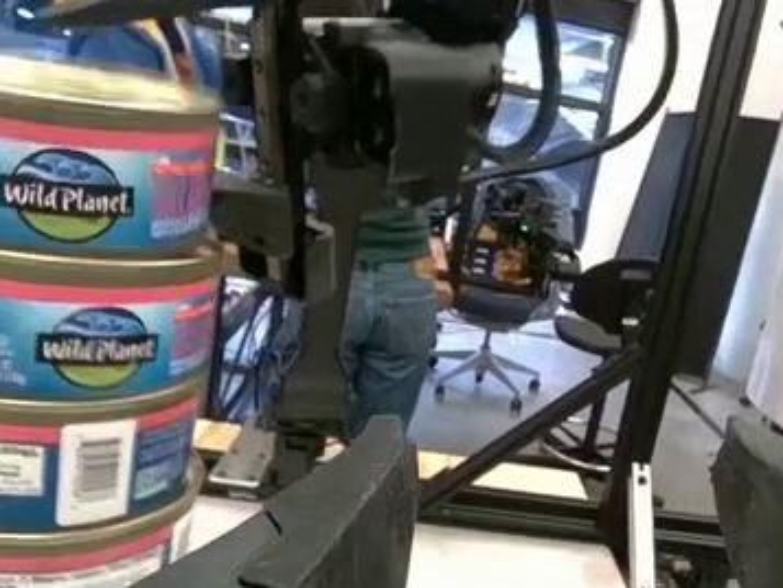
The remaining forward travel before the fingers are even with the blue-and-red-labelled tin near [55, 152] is 8.2 cm.
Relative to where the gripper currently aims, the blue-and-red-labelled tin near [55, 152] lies 12.0 cm left and 3.8 cm up.
